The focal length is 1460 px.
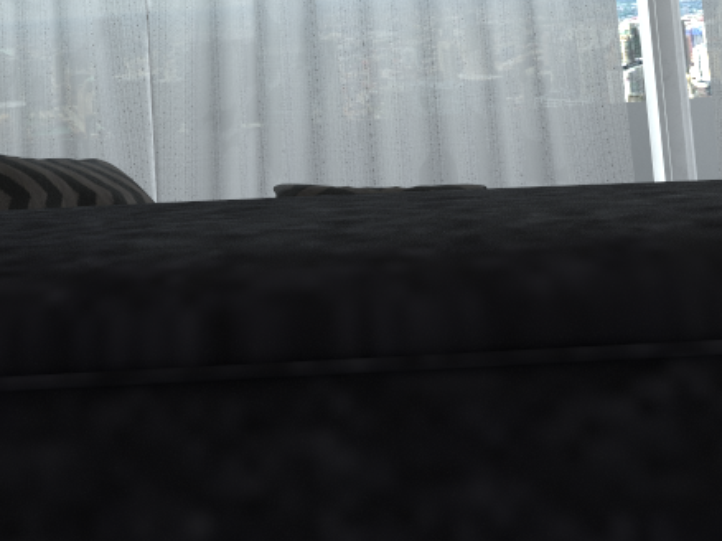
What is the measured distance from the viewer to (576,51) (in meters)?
3.45

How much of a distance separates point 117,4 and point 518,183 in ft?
3.43

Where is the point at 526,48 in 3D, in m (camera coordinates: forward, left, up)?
(3.42, -0.39, 0.52)

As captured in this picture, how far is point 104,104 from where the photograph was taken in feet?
11.4

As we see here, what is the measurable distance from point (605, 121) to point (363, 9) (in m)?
0.62

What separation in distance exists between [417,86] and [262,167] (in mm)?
412

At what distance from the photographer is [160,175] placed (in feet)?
11.3

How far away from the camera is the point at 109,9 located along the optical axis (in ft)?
11.3

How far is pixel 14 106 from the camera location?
3454 mm

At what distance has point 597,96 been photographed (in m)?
3.45

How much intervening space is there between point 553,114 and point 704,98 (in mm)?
437

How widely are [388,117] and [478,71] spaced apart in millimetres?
238

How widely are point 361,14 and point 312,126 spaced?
0.29 meters

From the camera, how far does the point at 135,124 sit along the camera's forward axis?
3.44 meters

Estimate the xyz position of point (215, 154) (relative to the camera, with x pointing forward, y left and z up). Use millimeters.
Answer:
(3396, 340, 269)

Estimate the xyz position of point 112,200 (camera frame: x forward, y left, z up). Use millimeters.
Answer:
(2554, 437, 121)

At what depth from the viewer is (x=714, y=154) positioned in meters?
3.62

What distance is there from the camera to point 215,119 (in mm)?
3393
